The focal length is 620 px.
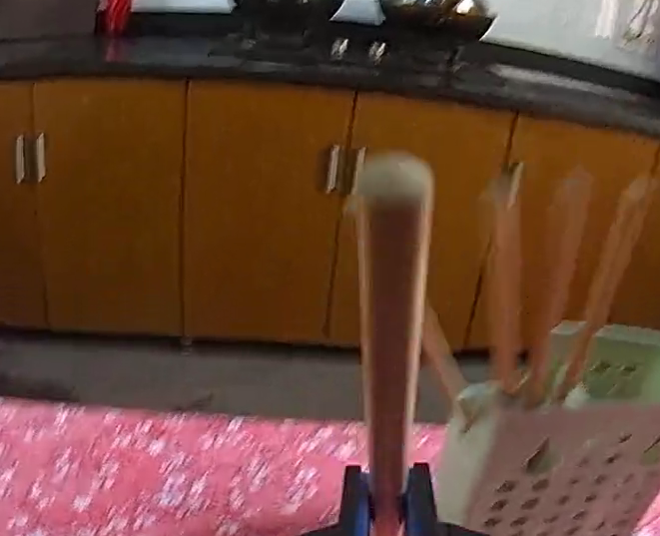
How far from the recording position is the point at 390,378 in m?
0.089

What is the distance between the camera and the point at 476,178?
4.528ft

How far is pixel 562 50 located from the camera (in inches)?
70.10

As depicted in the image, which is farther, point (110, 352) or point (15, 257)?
point (110, 352)

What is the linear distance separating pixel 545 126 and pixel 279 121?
60.2 cm

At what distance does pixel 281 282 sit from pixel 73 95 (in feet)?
2.181

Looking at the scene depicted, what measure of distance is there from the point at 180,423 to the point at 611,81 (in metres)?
1.884

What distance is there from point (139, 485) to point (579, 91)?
1609mm

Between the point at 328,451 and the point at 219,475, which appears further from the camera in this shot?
the point at 328,451

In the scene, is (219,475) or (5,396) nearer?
(219,475)

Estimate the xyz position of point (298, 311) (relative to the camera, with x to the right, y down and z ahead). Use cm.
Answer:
(-7.9, 10.8, 151.7)

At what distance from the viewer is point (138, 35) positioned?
1638mm

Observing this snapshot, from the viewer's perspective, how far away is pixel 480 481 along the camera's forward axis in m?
0.260

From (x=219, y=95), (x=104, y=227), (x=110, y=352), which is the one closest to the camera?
(x=219, y=95)

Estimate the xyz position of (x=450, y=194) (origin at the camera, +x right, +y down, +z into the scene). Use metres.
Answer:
(0.276, -0.173, 1.396)

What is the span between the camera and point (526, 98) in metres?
1.307

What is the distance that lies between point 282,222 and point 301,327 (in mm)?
288

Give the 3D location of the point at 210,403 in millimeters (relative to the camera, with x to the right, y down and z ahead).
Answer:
(-282, 310, 1387)

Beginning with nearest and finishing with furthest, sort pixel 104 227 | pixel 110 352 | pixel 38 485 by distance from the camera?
1. pixel 38 485
2. pixel 104 227
3. pixel 110 352

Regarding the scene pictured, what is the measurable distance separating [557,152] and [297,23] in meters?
0.693

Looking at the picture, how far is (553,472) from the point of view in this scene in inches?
10.28

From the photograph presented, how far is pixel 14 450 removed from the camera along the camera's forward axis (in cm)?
35.7

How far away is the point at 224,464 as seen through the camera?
37.4 centimetres
